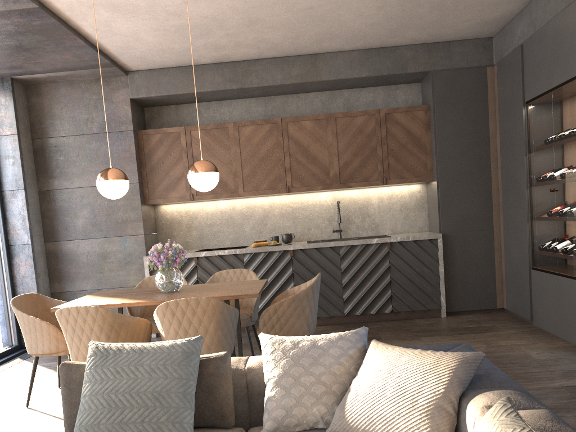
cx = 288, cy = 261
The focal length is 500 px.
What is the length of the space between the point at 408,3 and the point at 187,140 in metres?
2.79

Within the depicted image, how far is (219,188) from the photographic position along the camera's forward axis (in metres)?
5.84

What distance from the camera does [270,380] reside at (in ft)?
7.10

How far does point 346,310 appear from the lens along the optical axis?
5691 mm

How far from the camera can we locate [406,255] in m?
5.61

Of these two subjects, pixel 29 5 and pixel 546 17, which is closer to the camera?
pixel 29 5

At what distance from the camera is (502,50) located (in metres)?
5.23

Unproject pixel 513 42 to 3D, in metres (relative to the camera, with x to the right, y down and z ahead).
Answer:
(2.25, -2.18, 4.95)

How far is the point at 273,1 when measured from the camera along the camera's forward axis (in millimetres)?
4122

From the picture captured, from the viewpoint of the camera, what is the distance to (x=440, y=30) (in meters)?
5.12

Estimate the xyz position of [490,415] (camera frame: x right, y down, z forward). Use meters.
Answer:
(0.50, 0.38, 1.23)

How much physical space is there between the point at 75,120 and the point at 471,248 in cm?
475

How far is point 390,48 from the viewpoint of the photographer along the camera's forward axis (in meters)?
5.49

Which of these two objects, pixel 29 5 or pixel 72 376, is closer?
pixel 72 376

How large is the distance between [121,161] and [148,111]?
84 cm

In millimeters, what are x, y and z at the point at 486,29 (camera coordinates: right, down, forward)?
(2073, -2425, 5192)

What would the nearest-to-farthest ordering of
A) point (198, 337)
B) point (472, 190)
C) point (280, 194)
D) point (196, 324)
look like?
1. point (198, 337)
2. point (196, 324)
3. point (472, 190)
4. point (280, 194)

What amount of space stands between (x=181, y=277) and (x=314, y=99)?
128 inches

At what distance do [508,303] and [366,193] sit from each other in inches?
81.4

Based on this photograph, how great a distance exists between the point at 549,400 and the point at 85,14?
4.50 m

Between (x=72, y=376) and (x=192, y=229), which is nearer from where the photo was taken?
(x=72, y=376)

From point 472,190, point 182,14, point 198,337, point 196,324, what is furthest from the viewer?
point 472,190

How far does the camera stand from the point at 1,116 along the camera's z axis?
5.39 m
